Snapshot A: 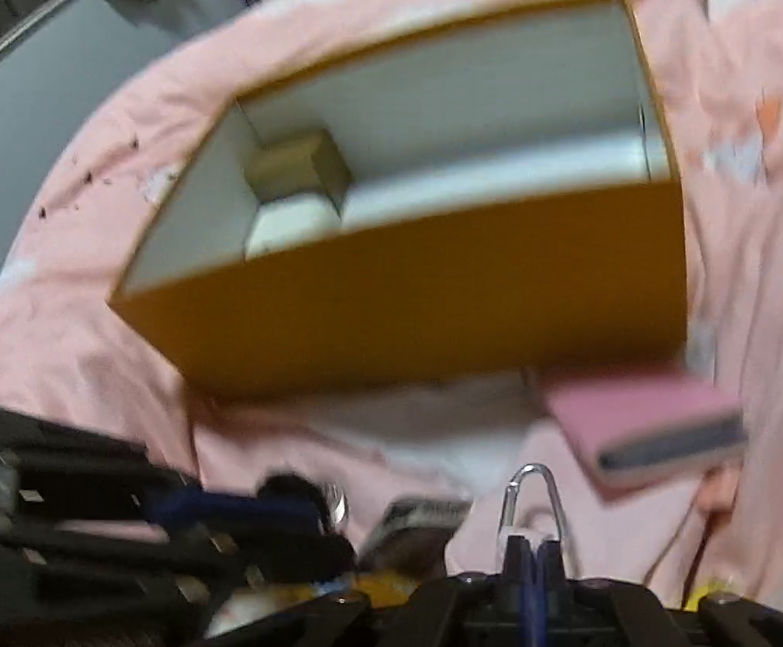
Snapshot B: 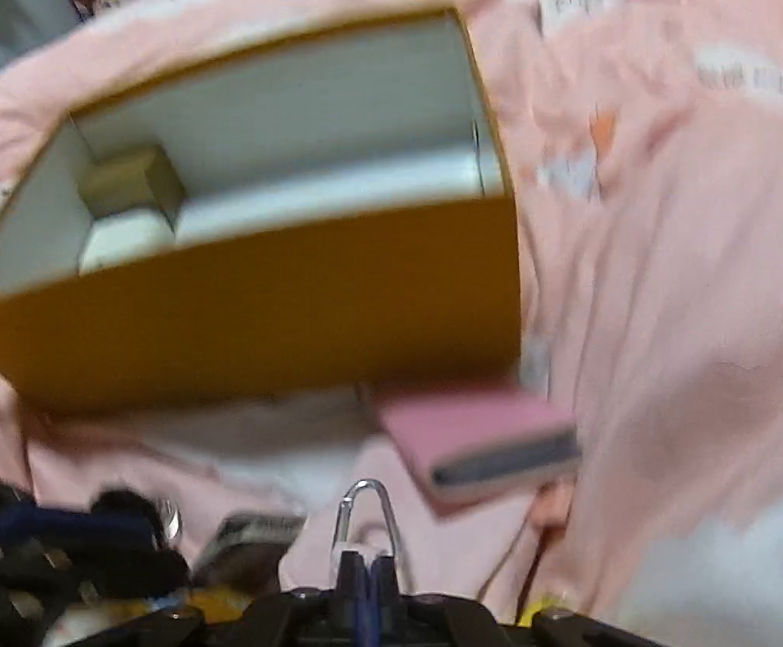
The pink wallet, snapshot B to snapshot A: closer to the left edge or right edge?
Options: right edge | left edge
right edge
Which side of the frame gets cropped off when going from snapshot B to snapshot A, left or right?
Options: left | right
right
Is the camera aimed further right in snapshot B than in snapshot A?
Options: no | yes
yes
